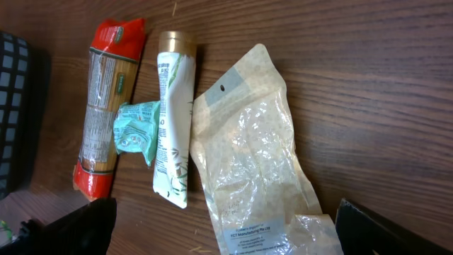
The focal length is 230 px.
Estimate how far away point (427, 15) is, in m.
0.200
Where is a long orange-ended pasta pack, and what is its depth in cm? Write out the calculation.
Pixel: (117, 44)
Endpoints: (83, 192), (122, 22)
Apparent span = √((122 − 83)² + (192 − 22)²) = 174 px
Physical span ≈ 27.3 cm
Distance = focal length × physical span ÷ apparent span = 230 × 27.3 ÷ 174 = 36.1 cm
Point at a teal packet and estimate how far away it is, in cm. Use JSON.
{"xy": [136, 123], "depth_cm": 31.9}
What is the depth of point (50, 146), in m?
0.488
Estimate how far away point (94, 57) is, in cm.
33.4
